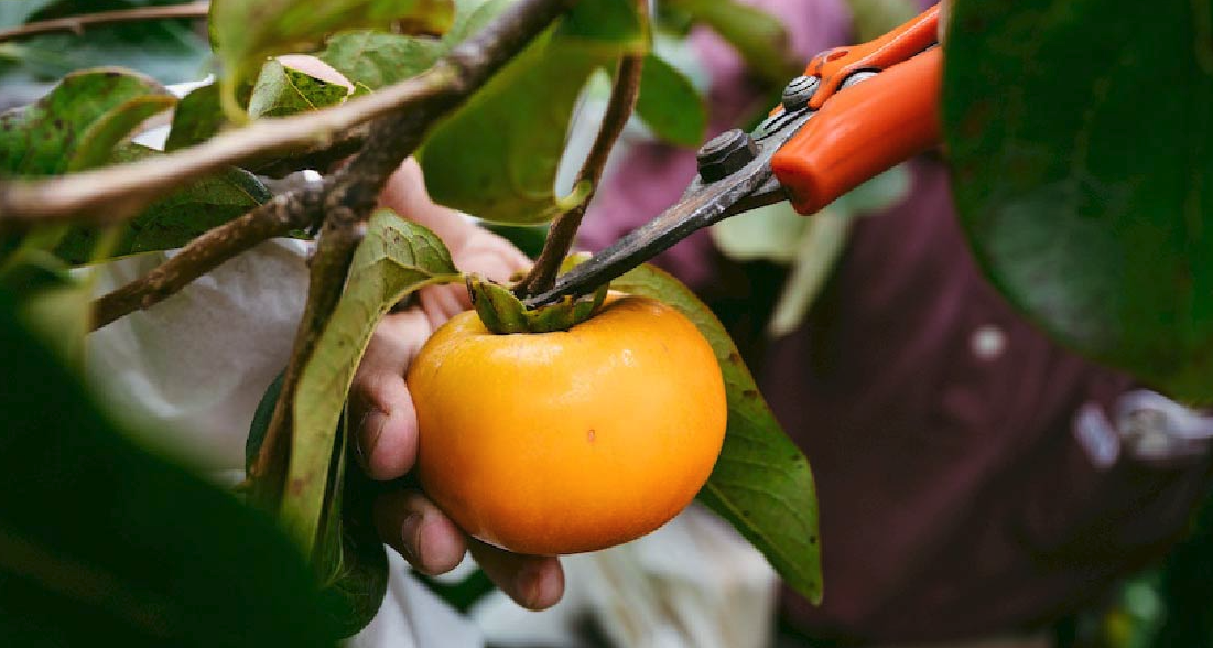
[request] which is nearer, the metal shear blade or the spot at pixel (1098,107)
Answer in a sentence.
[reply] The closer one is the spot at pixel (1098,107).
[request] What's the depth to the persimmon fruit? Answer in a sentence.
[reply] That's 31.5cm.
[request] Compute the depth of the spot at pixel (615,517) in camera coordinates. Answer in a sentence.
[reply] Its depth is about 32.5cm.
[request] What distance is the green leaf near (343,351) from the camera at? Tell me briefly.
[reply] About 28.9cm from the camera.
[request] depth from camera for the spot at pixel (1180,281)
Tell me briefly.
[reply] 25.0cm.
